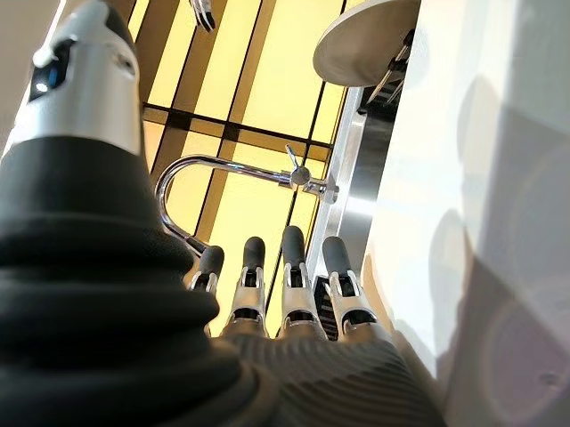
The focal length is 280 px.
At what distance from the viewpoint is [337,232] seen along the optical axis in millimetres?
605

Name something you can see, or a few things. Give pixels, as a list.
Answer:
- faucet (233, 170)
